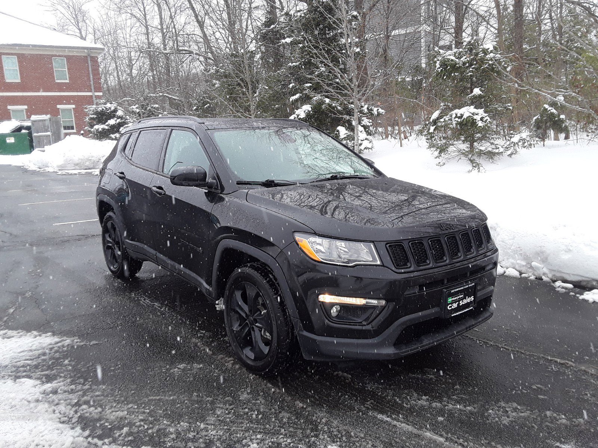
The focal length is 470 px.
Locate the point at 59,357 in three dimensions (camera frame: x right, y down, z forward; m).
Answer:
(-1.92, 1.07, 3.73)

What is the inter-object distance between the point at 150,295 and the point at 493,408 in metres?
3.62

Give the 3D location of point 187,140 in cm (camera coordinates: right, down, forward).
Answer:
(-102, -76, 425)

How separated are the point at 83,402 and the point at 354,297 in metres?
1.93

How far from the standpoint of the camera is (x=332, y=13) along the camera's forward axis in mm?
14477

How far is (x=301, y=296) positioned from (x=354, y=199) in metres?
0.87

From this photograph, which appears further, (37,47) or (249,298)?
(37,47)

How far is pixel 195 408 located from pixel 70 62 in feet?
138

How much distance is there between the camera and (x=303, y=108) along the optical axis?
14.3m

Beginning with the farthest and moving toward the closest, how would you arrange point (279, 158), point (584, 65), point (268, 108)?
point (268, 108) > point (584, 65) > point (279, 158)

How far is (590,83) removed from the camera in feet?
35.1

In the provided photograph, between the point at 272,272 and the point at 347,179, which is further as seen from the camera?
the point at 347,179

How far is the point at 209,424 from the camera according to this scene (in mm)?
2832

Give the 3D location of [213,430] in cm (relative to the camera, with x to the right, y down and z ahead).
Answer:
(-51, 123, 277)

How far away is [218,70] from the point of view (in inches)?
689

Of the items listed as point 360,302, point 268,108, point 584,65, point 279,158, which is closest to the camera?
point 360,302

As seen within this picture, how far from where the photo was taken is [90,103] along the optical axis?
3850 cm

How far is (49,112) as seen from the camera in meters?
37.3

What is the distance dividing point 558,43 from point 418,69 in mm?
11223

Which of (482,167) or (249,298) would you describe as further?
(482,167)

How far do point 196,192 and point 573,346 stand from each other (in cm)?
333

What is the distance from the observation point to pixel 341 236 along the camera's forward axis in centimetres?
286

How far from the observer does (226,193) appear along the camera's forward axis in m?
3.57
